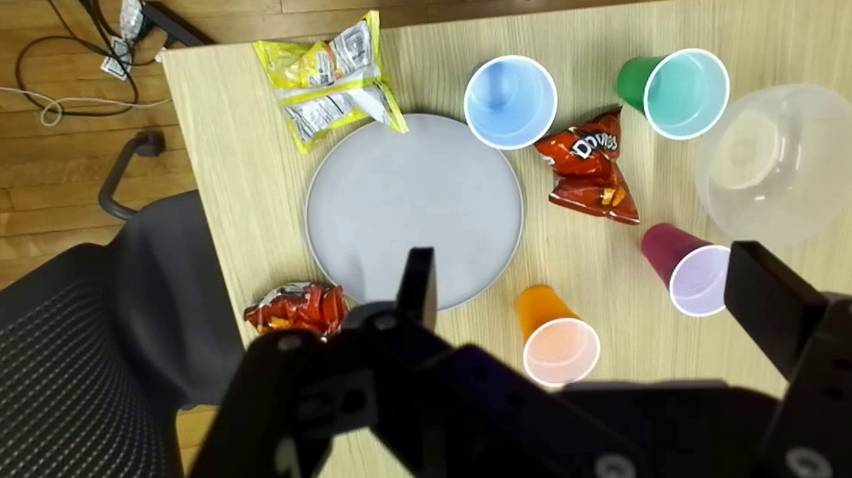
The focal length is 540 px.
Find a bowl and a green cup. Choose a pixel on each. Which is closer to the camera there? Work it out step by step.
Bowl: at (816, 152), depth ≈ 72.1 cm
Green cup: at (683, 93), depth ≈ 61.2 cm
Comparison: 61.2 < 72.1
Closer: green cup
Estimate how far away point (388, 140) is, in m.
0.640
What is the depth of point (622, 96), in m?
0.650
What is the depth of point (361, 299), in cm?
69.9
